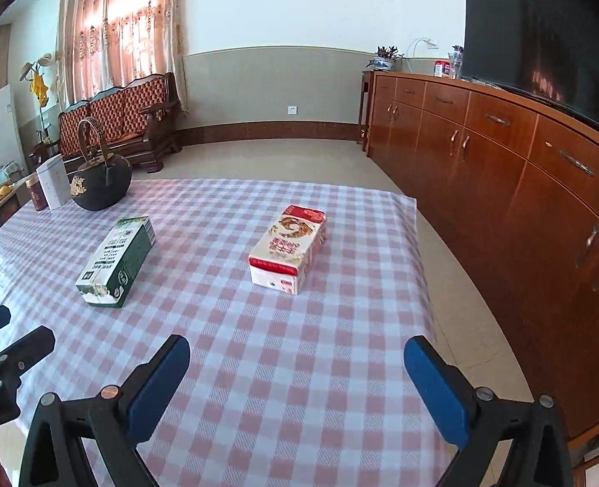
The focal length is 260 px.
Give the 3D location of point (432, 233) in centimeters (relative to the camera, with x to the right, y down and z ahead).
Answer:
(66.9, -5.9, 118.0)

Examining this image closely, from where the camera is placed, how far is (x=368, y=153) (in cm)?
207.3

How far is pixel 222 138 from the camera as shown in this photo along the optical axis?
94.87 inches

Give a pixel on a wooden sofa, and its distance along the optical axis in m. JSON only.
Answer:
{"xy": [125, 116], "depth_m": 1.892}

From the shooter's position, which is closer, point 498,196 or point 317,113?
point 498,196

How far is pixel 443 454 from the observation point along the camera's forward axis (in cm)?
12.9

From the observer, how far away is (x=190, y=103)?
7.029ft

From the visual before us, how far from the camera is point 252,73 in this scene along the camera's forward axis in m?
2.032

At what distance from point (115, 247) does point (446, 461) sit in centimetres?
40.2

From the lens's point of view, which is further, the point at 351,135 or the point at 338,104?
the point at 351,135

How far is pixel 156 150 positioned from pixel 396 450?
2.294m

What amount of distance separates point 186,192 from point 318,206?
250 millimetres

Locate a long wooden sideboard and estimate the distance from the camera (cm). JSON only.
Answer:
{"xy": [503, 175], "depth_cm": 68.9}

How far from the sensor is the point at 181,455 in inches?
4.70

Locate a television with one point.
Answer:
[524,36]

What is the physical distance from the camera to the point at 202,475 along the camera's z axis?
11.0 centimetres

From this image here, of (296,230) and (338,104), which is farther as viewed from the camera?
(338,104)

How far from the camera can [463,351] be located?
655 mm

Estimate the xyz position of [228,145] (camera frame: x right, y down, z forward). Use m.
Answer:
(-0.687, -0.970, 2.327)

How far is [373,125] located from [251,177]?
3.558 ft
